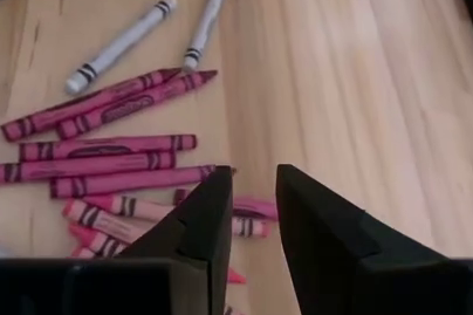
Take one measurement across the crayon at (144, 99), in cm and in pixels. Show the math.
Actual span ~ 9.1 cm
Edges: (57, 133), (216, 72)
Span in pixels = sqrt((216 - 57)**2 + (133 - 72)**2) = 170 px
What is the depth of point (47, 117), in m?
0.170
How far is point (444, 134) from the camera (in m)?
0.292
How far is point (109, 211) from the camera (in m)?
0.169
